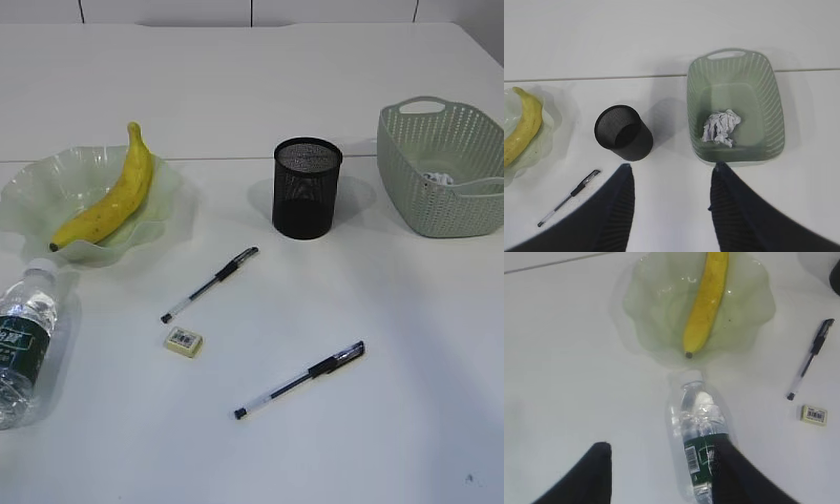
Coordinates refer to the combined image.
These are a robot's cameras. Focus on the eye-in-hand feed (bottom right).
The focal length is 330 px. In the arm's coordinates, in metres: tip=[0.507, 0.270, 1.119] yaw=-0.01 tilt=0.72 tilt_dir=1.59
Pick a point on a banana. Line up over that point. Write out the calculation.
Banana: at (705, 293)
Spot straight below the gripper: (663, 491)
Gap right in the image ~ 0.063 m
Gap up in the image ~ 0.284 m
Image right, in the arm's axes = (cos(yaw), sin(yaw)) = (cos(-0.01), sin(-0.01)) = (1.000, -0.010)
Image up, in the arm's axes = (-sin(yaw), cos(yaw)) = (0.010, 1.000)
Move = gap right * image right + gap up * image up = 0.063 * (1.000, -0.010) + 0.284 * (0.010, 1.000) = (0.066, 0.283) m
Target = tip + move = (0.507, 0.270) + (0.066, 0.283) = (0.573, 0.553) m
Distance to move = sqrt(0.066**2 + 0.283**2) = 0.291 m
Lined up before moving (within 0.02 m)? 0.291 >= 0.02, so no
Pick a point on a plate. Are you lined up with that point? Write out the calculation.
Plate: at (641, 300)
Spot straight below the gripper: (663, 491)
Gap right in the image ~ -0.034 m
Gap up in the image ~ 0.280 m
Image right, in the arm's axes = (cos(yaw), sin(yaw)) = (cos(-0.01), sin(-0.01)) = (1.000, -0.010)
Image up, in the arm's axes = (-sin(yaw), cos(yaw)) = (0.010, 1.000)
Move = gap right * image right + gap up * image up = -0.034 * (1.000, -0.010) + 0.280 * (0.010, 1.000) = (-0.031, 0.280) m
Target = tip + move = (0.507, 0.270) + (-0.031, 0.280) = (0.476, 0.550) m
Distance to move = sqrt((-0.031)**2 + 0.280**2) = 0.282 m
Lined up (within 0.02 m)? 0.282 >= 0.02, so no
